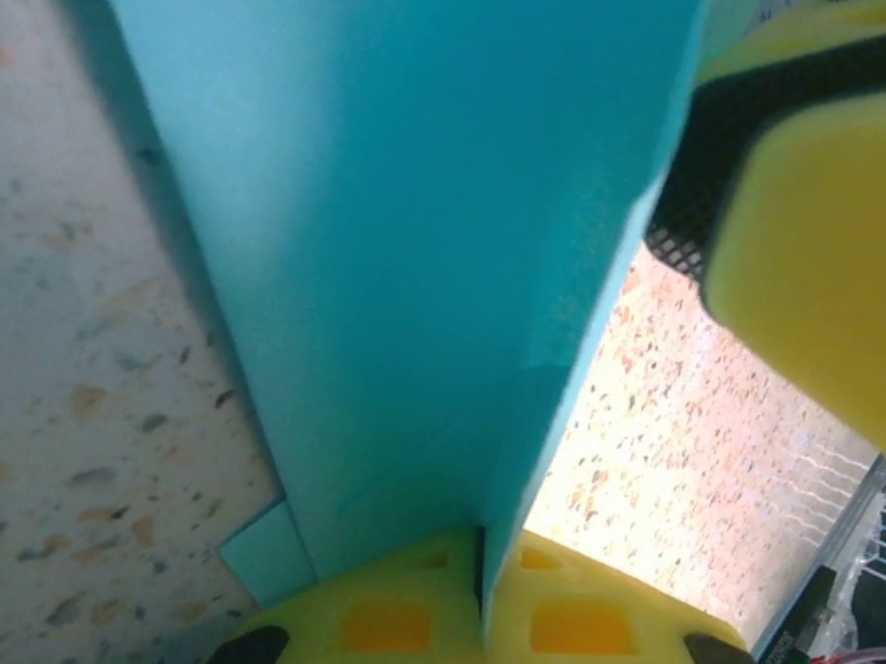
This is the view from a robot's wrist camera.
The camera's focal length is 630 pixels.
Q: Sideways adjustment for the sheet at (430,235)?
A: left: 6 mm
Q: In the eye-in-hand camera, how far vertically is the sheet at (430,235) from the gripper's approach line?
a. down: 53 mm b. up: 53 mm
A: b. up: 53 mm
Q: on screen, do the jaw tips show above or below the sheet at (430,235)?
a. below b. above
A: a. below
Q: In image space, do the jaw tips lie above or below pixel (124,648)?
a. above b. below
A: a. above
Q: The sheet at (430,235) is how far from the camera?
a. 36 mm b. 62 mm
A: b. 62 mm
